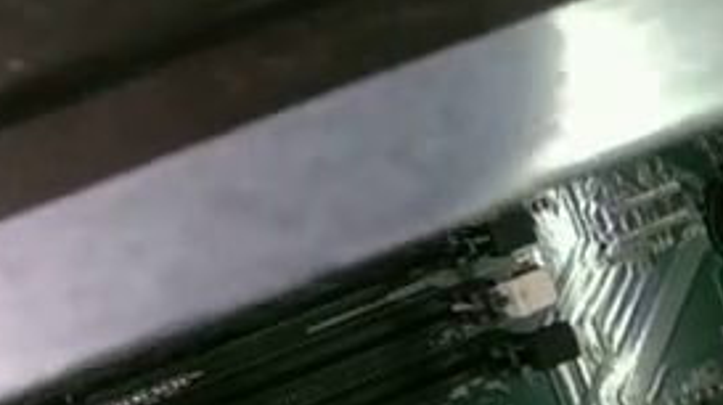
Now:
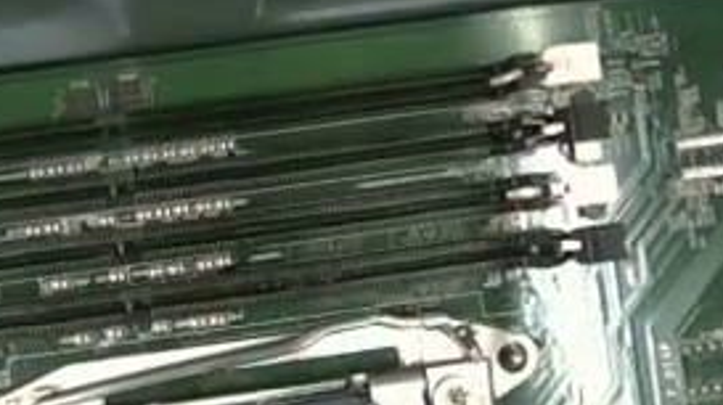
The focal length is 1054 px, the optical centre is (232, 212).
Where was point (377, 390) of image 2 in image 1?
out of view
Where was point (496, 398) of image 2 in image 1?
out of view
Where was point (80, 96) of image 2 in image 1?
hidden
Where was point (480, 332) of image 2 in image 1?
out of view
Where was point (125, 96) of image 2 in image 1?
hidden
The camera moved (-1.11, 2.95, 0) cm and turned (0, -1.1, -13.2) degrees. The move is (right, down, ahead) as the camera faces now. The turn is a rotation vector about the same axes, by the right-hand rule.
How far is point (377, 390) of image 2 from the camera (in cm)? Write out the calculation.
In image 1: out of view, so can't triangulate
Depth by eye ≈ 18.5 cm
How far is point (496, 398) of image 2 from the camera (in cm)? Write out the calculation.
In image 1: out of view, so can't triangulate
Depth by eye ≈ 19.0 cm
